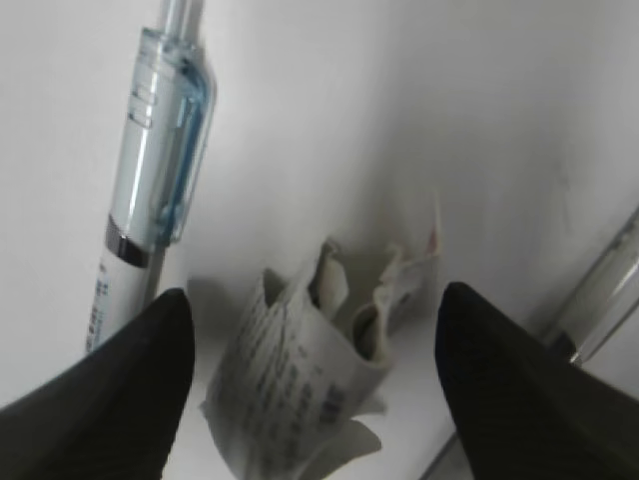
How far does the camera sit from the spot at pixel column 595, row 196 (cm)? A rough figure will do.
12 cm
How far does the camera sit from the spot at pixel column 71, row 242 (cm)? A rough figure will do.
12 cm
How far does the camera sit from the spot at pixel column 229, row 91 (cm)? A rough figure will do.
11 cm
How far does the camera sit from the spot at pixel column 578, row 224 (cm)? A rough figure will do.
12 cm
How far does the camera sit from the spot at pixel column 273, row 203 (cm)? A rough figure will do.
12 cm
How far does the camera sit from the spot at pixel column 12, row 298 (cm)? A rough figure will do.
12 cm
